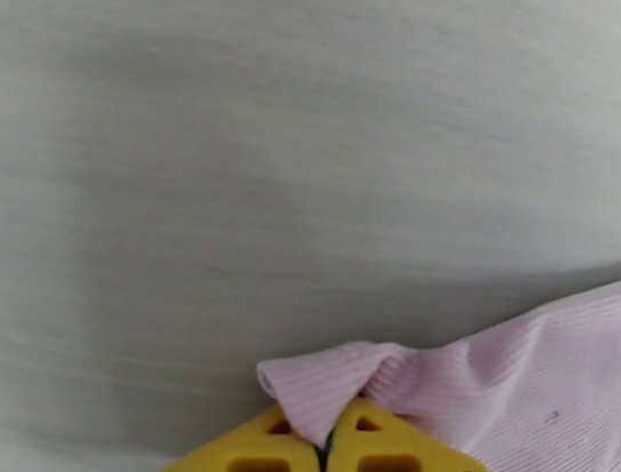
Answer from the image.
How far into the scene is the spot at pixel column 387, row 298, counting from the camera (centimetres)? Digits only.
9.0

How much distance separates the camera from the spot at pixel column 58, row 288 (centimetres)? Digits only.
7.4

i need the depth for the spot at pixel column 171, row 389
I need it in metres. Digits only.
0.086

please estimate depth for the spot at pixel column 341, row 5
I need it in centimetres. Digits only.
7.0

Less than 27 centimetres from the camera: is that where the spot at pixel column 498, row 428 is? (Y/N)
Y

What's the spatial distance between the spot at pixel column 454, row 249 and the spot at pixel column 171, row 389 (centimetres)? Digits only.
6.1

